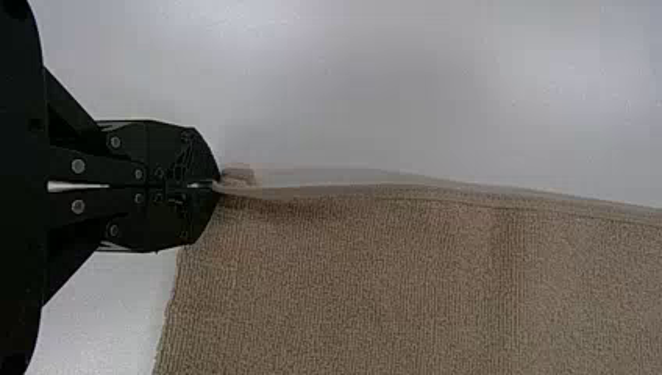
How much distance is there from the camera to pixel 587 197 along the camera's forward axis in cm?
21.4

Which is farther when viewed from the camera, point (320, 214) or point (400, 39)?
point (400, 39)

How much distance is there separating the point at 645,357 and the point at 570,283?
0.186 feet

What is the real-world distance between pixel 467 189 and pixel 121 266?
0.688 feet

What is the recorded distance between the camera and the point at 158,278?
0.191 metres

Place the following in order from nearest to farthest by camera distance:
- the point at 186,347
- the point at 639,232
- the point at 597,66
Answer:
the point at 186,347, the point at 639,232, the point at 597,66

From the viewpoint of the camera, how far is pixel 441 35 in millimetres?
230

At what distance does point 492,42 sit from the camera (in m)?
0.231

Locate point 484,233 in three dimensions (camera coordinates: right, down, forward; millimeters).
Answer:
(93, 29, 205)

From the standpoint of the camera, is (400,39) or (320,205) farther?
(400,39)

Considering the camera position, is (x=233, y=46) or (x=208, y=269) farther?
(x=233, y=46)

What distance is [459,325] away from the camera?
194 mm

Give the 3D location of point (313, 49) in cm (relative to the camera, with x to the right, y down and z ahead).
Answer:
(-1.2, -9.1, 22.3)

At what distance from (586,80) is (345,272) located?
20.9 centimetres

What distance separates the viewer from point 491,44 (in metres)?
0.231

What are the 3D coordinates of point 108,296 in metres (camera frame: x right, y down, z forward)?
(-0.125, 0.062, 0.188)

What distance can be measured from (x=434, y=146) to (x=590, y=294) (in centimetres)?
12.9

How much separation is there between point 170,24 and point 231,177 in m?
0.113

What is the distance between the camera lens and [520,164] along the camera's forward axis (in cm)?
21.6

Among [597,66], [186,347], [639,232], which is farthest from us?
[597,66]

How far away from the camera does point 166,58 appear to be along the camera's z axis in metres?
0.217

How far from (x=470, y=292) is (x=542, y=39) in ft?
0.594

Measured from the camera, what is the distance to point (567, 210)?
209 millimetres
